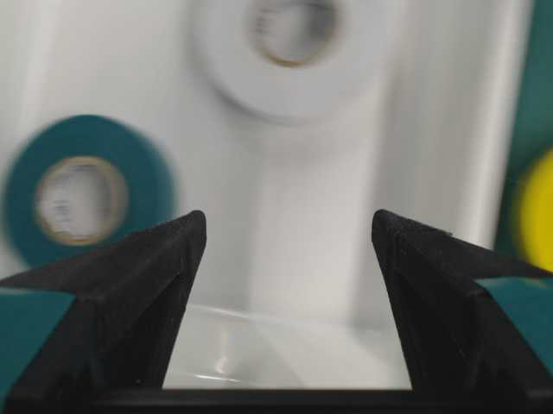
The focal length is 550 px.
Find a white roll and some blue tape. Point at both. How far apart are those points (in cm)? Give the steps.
White roll: pixel (300, 82), depth ≈ 21.5 cm
Blue tape: pixel (83, 135), depth ≈ 23.3 cm
Offset in the image plane ≈ 9.3 cm
Depth offset = 23.3 - 21.5 = 1.8 cm
Total distance = sqrt(offset in the image plane^2 + depth offset^2) = sqrt(9.3^2 + 1.8^2) = 9.5 cm
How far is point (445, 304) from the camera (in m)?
0.11
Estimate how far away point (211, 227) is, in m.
0.23
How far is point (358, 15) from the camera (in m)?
0.22
